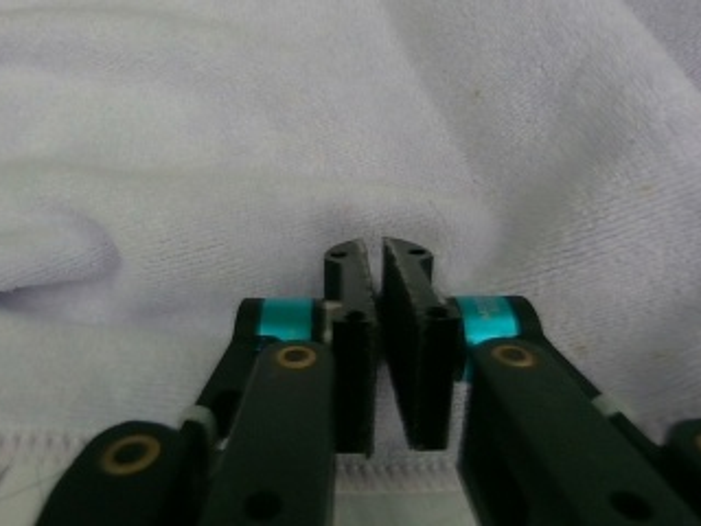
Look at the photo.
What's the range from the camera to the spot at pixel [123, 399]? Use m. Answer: 0.129 m
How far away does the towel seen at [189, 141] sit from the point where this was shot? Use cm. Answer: 16.9 cm
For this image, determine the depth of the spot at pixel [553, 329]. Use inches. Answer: 5.1 in
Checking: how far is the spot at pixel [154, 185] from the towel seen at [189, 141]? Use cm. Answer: 2.2 cm
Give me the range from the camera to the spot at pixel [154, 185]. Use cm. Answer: 15.8 cm
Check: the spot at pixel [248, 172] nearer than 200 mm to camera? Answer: yes
